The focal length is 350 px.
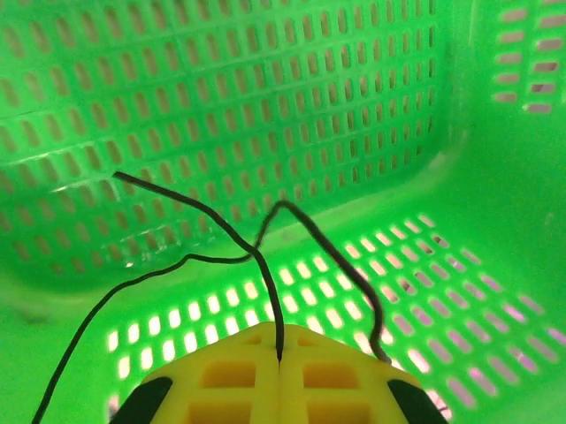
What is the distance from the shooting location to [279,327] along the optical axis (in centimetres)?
8.6

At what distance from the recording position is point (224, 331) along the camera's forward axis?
0.182m

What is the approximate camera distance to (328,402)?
59 millimetres

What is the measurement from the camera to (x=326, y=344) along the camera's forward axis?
0.255 ft

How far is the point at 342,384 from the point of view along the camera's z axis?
0.071 meters

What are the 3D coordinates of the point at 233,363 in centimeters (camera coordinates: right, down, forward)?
(-0.9, 3.1, 7.2)

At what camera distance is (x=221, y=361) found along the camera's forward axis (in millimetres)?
72

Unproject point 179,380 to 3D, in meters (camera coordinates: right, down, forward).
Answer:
(-0.018, 0.030, 0.063)

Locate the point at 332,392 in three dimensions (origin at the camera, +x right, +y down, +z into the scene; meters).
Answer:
(0.010, 0.031, 0.060)

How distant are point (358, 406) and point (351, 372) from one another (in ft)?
0.036

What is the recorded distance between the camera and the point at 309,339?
8.1 centimetres

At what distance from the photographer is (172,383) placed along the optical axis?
0.062 m

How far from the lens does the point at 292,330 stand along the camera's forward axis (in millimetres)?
85

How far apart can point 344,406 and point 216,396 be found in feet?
0.072
